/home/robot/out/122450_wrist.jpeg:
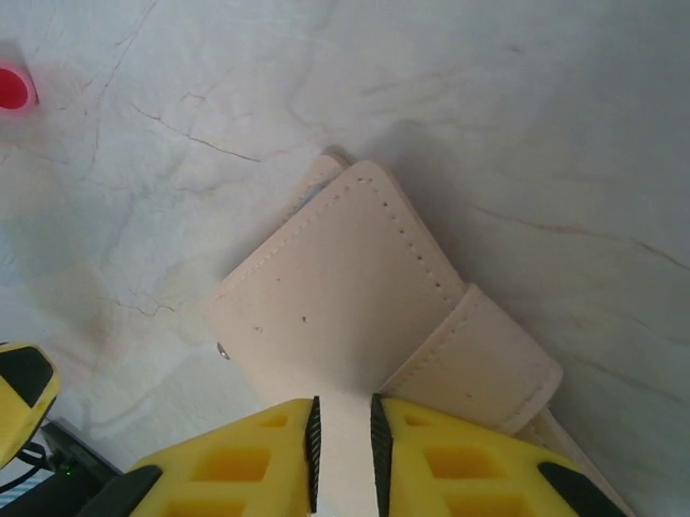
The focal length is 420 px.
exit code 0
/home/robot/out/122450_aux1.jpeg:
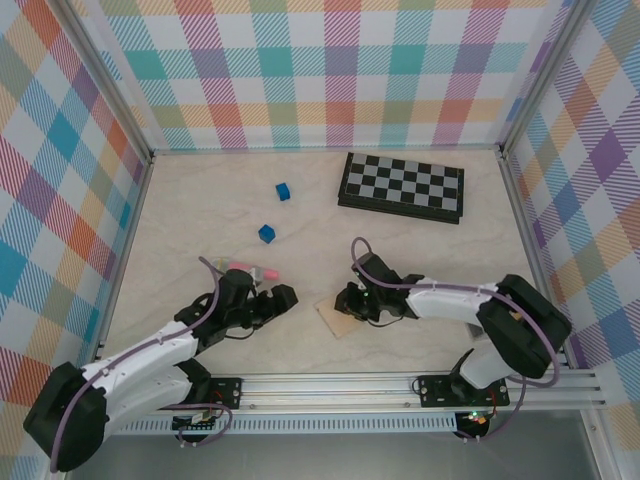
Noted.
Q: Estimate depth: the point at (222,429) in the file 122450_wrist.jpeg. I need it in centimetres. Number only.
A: 7.5
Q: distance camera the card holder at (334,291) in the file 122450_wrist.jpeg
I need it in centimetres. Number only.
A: 9.4
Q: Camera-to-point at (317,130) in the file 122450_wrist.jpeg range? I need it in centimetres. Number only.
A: 9.7
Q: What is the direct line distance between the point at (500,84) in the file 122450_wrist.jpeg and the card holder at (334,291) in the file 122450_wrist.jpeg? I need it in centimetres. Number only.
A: 5.1
